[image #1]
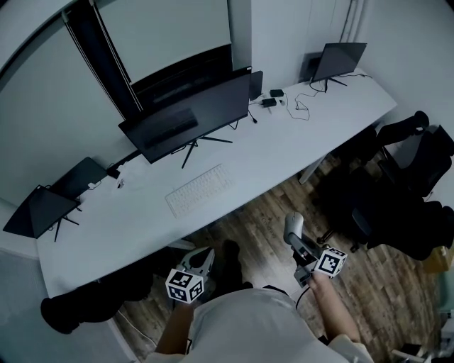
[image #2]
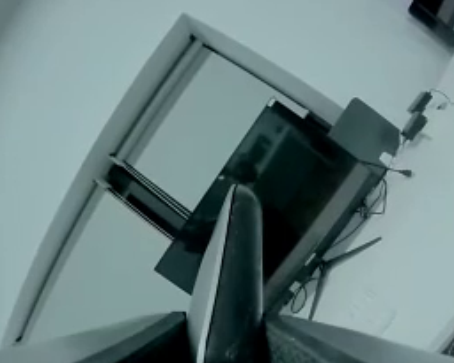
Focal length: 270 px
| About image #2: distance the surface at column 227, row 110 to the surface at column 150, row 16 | 534 mm |
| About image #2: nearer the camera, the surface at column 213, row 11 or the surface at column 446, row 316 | the surface at column 446, row 316 |
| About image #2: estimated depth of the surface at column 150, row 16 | 1026 mm |
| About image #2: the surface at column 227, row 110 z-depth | 1177 mm |
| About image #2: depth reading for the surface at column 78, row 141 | 1058 mm |
